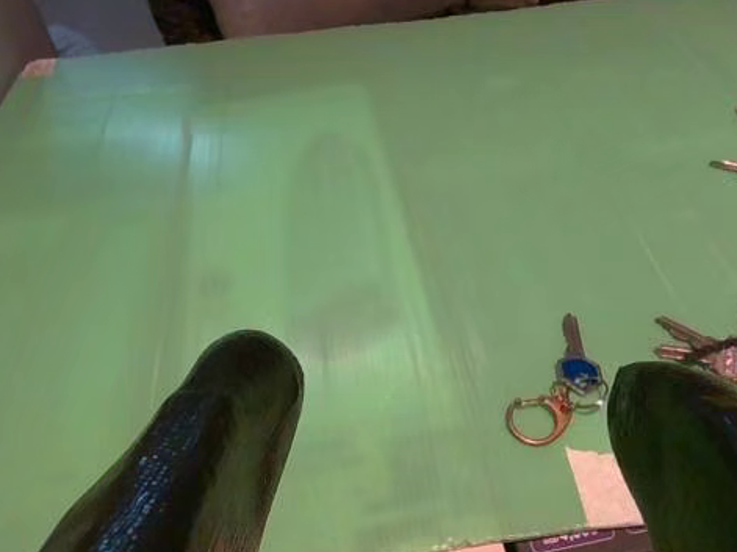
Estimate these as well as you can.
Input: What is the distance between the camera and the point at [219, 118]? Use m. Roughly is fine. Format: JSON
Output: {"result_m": 0.48}
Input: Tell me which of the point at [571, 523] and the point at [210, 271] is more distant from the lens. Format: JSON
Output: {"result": "point at [210, 271]"}
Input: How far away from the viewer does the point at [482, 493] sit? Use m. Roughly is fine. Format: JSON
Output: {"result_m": 0.26}
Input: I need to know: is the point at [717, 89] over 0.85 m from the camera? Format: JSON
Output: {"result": false}
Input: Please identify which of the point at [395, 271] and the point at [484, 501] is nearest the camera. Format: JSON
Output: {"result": "point at [484, 501]"}
